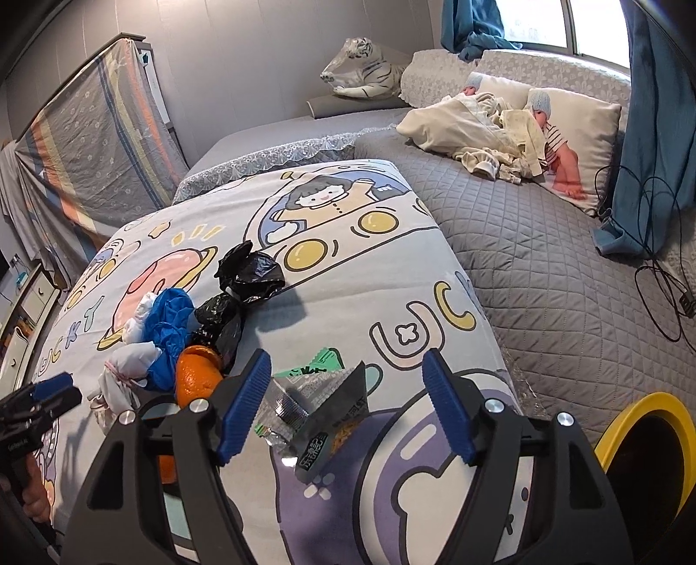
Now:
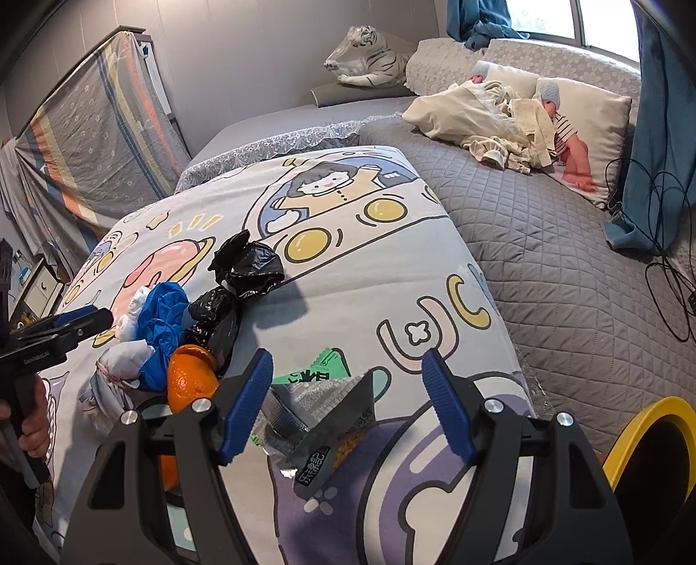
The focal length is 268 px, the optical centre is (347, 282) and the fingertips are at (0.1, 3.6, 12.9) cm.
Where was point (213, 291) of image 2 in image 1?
[218, 297]
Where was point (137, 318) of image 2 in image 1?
[144, 321]
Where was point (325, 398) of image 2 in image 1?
[323, 387]
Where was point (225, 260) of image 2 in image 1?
[229, 269]
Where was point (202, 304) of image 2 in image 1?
[208, 309]
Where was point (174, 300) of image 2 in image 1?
[180, 305]
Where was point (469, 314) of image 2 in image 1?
[455, 317]
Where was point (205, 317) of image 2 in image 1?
[210, 320]
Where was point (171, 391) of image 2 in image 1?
[179, 387]
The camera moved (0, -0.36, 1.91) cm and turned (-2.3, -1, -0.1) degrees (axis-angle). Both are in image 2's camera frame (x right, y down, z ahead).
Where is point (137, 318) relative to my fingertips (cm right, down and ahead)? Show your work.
Match in image 1: (144, 321)
Lens distortion: too large to triangulate
Estimated depth ≈ 19.3 cm
Right of the camera ≈ -19.8 cm
Down from the camera ≈ 3.3 cm
Offset = (right, down, depth) - fingertips = (-19.8, 3.3, 19.3) - (0.1, 3.6, 12.9) = (-19.9, -0.3, 6.4) cm
Between the fingers? no
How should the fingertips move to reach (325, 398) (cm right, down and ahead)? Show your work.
Match in image 1: (323, 387)
Lens distortion: too large to triangulate
Estimated depth ≈ 10.7 cm
Right of the camera ≈ -1.0 cm
Down from the camera ≈ 5.0 cm
Offset = (right, down, depth) - fingertips = (-1.0, 5.0, 10.7) - (0.1, 3.6, 12.9) = (-1.1, 1.4, -2.2) cm
Between the fingers? yes
